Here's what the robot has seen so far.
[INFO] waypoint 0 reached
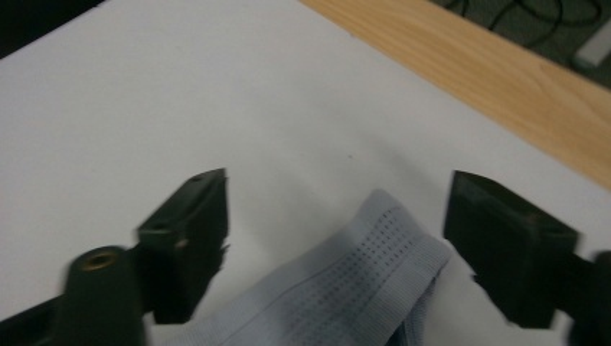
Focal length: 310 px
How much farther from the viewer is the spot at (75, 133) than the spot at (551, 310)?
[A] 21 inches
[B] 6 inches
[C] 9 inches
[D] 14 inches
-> B
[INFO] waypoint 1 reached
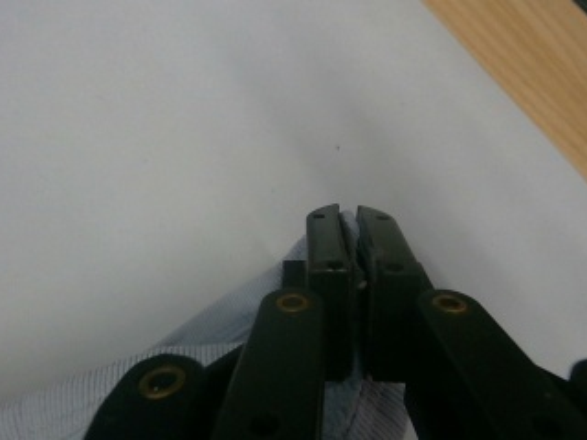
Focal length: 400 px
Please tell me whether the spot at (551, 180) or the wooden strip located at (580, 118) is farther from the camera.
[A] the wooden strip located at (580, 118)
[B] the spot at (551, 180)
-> A
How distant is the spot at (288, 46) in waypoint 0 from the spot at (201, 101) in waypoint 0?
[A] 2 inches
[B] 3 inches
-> B
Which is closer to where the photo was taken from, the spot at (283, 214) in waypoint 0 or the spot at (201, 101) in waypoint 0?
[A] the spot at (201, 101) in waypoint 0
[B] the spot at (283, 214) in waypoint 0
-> B
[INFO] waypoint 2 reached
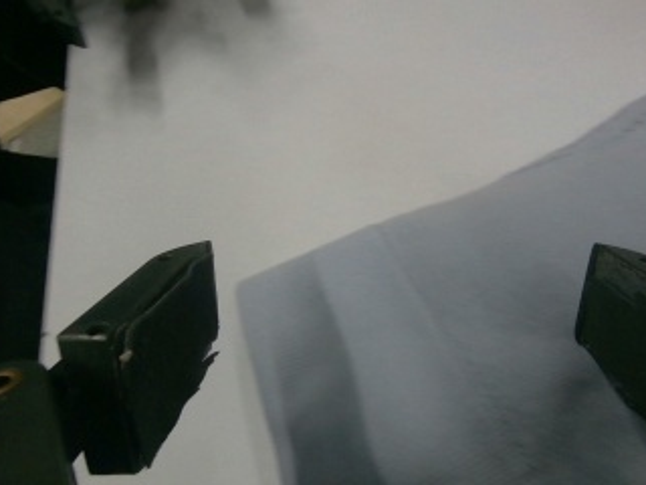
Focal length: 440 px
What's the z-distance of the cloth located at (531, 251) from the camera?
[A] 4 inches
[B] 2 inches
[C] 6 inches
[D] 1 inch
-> C
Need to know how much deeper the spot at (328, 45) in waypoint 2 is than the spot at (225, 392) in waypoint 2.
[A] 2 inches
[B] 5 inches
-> B
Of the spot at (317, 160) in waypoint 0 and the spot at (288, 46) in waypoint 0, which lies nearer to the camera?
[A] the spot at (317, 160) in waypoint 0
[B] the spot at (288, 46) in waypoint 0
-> A
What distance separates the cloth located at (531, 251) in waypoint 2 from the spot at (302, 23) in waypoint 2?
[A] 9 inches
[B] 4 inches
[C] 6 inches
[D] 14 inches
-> A
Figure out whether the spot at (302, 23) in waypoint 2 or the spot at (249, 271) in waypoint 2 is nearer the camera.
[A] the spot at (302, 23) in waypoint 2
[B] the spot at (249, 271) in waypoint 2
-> B
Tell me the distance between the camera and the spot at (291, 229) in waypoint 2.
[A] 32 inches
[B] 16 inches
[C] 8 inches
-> C
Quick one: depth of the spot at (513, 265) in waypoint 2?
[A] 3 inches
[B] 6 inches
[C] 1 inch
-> B
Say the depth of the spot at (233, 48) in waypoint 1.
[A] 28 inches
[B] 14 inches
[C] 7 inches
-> C
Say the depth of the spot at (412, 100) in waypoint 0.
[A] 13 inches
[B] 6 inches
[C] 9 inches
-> C
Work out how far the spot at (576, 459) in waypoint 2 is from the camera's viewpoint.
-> 5 inches.
